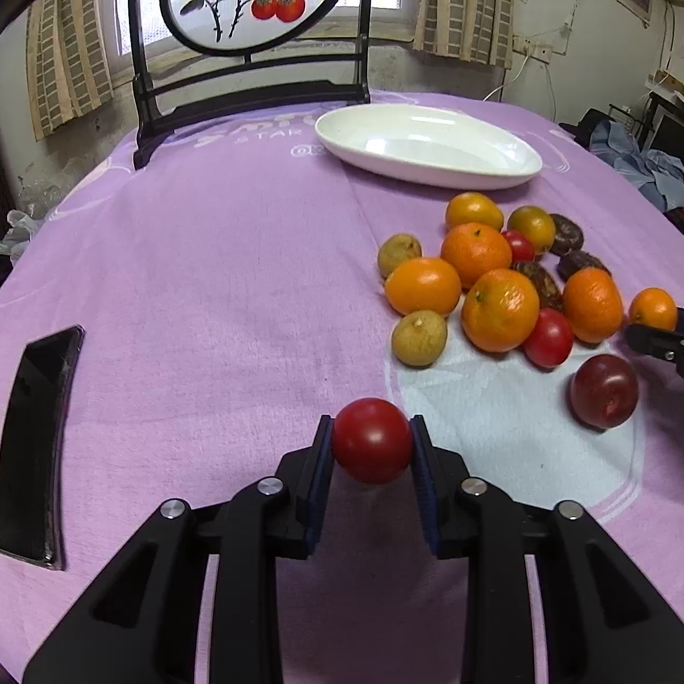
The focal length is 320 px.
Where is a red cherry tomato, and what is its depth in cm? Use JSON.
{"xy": [371, 440], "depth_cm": 9.8}
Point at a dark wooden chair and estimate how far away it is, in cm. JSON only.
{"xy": [249, 95], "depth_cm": 35.9}
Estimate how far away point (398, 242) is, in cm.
18.0
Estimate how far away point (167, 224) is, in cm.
22.3
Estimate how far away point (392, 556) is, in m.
0.108
